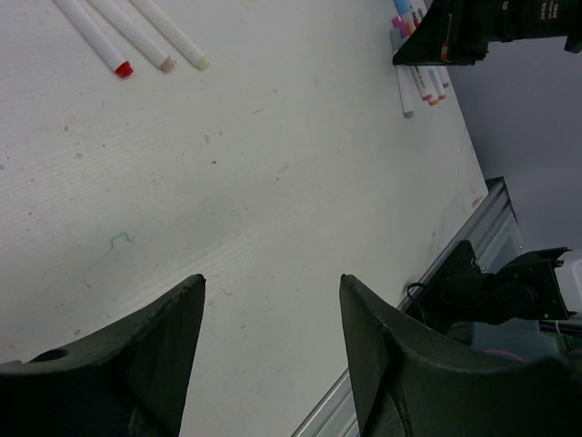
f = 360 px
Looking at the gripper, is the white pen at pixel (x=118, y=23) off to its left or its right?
left
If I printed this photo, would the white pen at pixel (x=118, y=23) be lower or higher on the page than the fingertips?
higher
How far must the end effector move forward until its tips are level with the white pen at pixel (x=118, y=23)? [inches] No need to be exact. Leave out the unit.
8
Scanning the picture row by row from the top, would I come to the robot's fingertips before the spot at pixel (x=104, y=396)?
yes
